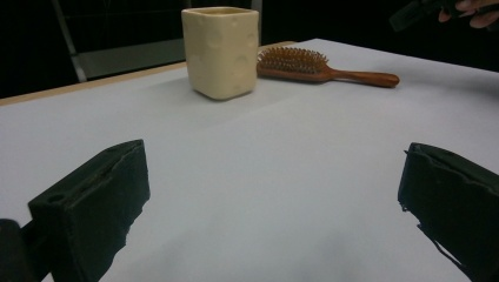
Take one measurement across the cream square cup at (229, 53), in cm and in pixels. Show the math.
True size ≈ 9.7 cm
Edge pixels: (186, 53), (257, 53)
Size in the image = 257 - 186 = 71 px
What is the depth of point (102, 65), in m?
1.57
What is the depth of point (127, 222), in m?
0.08
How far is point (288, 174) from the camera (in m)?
0.23
